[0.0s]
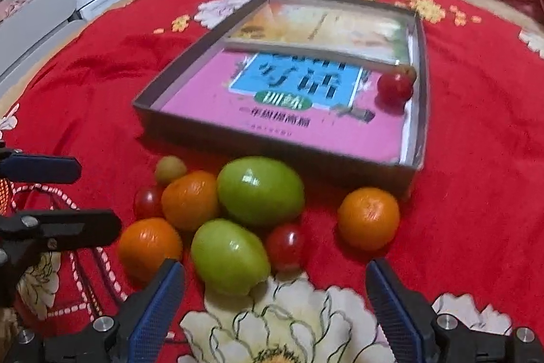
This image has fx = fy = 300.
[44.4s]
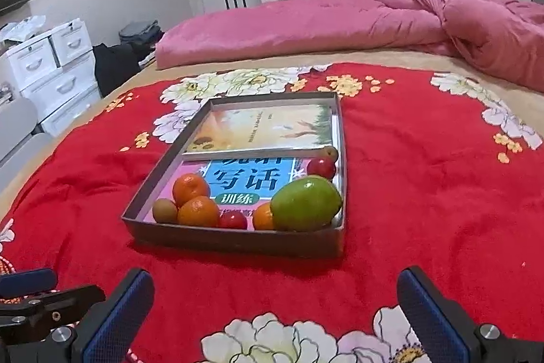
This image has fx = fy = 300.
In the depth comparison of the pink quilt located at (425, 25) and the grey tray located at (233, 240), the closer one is the grey tray.
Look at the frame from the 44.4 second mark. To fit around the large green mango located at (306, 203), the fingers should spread 0.059 metres.
